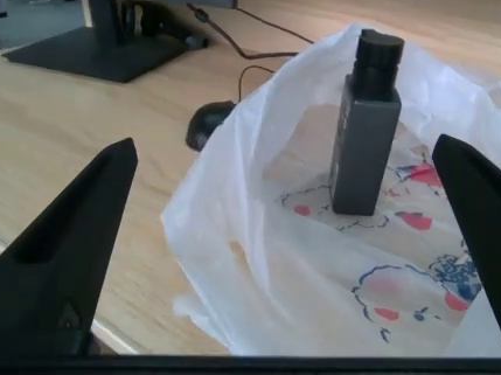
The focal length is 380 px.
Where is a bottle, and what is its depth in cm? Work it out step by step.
Position in the image: (366, 130)
Endpoints: (352, 214), (382, 34)
Size in the image = √((382 − 352)² + (214 − 34)²) = 182 px
Physical size ≈ 13.8 cm
Depth = focal length × physical size / size in the image = 380 × 13.8 / 182 = 28.8 cm
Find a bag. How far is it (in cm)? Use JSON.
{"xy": [262, 259], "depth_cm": 21.3}
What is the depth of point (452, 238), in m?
0.295
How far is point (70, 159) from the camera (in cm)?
37.6
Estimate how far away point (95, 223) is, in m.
0.093
